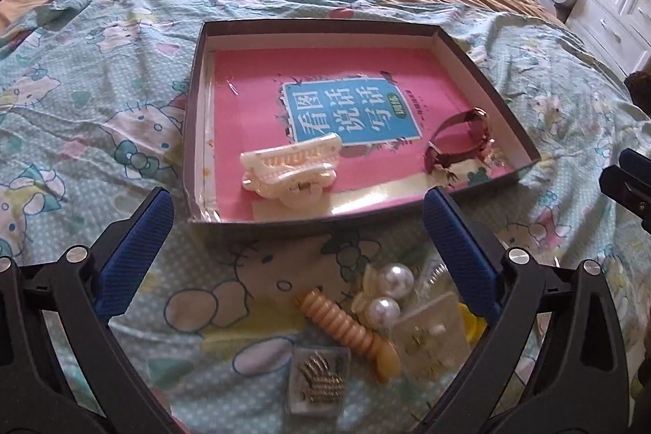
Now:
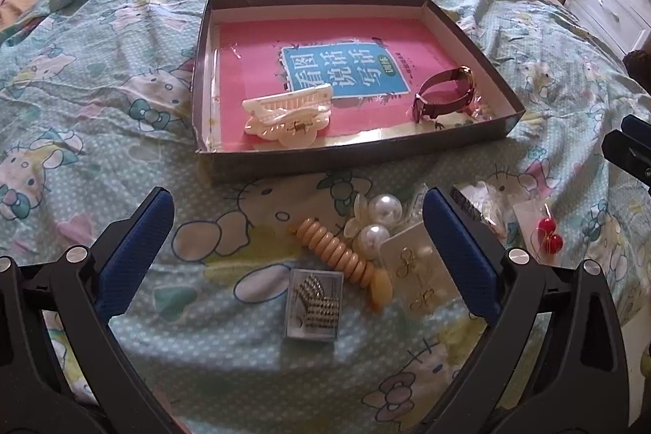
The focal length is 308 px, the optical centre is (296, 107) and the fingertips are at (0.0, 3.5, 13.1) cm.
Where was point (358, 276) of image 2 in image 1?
[365, 349]
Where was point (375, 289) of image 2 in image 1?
[381, 361]
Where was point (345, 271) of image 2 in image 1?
[352, 345]
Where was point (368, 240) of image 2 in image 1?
[377, 314]
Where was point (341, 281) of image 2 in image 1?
[347, 357]
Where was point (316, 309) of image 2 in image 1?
[321, 387]
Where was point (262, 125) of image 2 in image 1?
[261, 183]
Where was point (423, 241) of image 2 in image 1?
[435, 320]
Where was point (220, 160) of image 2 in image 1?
[215, 228]
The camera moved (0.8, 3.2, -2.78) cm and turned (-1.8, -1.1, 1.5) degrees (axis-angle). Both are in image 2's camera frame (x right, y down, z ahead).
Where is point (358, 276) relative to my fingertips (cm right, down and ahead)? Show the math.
In image 1: (365, 349)
Lens distortion: too large to triangulate
Depth by eye ≈ 16.7 cm
Right of the camera ≈ 3.9 cm
Down from the camera ≈ 10.4 cm
Offset = (right, down, depth) − fingertips = (3.9, 10.4, 16.7) − (0.0, 3.5, 13.1) = (3.9, 6.9, 3.6) cm
Would the fingertips close on that exact spot? no
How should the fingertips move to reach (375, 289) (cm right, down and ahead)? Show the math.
In image 1: (381, 361)
Lens distortion: too large to triangulate
Depth by eye ≈ 15.9 cm
Right of the camera ≈ 4.8 cm
Down from the camera ≈ 11.1 cm
Offset = (right, down, depth) − fingertips = (4.8, 11.1, 15.9) − (0.0, 3.5, 13.1) = (4.8, 7.6, 2.8) cm
Would the fingertips close on that exact spot? no
